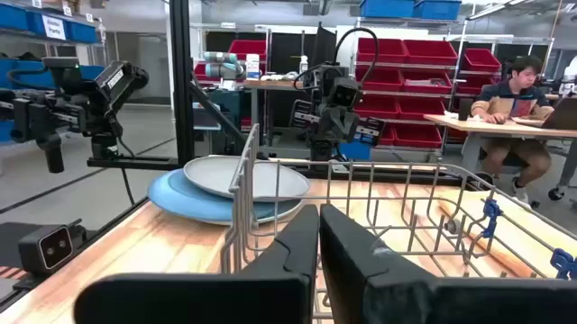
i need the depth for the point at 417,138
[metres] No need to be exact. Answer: 3.6 metres
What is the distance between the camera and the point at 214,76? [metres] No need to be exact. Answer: 2.5 metres
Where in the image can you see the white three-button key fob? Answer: no white three-button key fob visible
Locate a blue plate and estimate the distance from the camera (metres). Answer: 180,195, 0.5 metres
